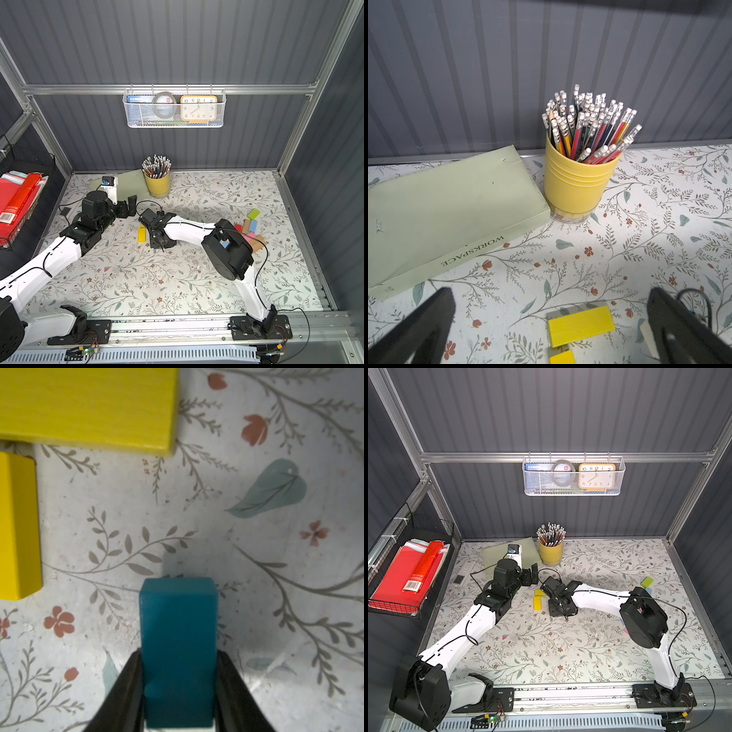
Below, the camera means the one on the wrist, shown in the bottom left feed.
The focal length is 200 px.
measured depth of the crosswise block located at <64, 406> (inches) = 3.1
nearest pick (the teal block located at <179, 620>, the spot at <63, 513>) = teal block located at <179, 620>
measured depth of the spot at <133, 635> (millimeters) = 107
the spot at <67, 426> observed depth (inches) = 3.1
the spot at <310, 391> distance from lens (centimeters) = 8.1
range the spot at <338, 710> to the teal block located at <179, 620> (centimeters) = 9.8
